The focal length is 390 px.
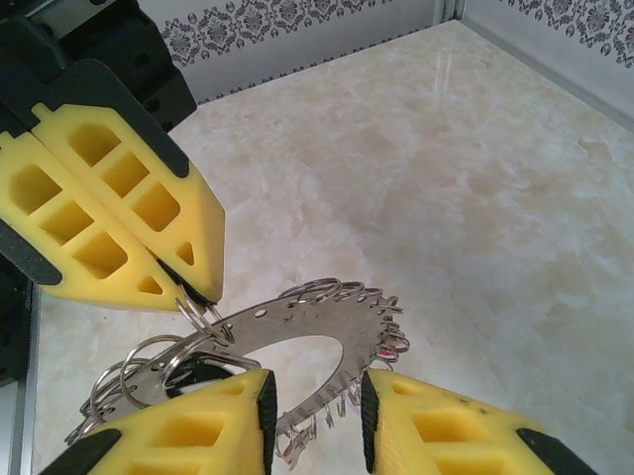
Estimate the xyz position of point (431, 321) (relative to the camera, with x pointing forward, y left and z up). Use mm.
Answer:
(354, -104, -72)

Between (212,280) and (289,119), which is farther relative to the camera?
(289,119)

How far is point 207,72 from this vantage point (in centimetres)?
64.2

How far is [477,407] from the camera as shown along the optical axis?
0.230 ft

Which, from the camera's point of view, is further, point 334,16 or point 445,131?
point 334,16

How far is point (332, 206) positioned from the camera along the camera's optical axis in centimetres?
45.0

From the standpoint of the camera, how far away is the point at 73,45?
0.124 m

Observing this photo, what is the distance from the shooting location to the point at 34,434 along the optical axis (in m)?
0.335

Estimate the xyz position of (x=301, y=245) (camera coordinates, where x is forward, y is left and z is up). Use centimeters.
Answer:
(42.2, 1.7, -0.5)

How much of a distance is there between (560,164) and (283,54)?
46.9cm

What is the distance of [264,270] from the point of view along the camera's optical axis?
0.408 m

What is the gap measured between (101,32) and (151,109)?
30 millimetres

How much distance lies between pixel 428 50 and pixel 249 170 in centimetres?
36.7

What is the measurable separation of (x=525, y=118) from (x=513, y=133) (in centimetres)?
3.5

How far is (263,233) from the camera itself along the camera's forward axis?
439mm

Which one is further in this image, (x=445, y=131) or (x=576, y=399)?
(x=445, y=131)

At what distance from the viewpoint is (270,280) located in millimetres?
400

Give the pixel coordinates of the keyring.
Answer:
(265,333)
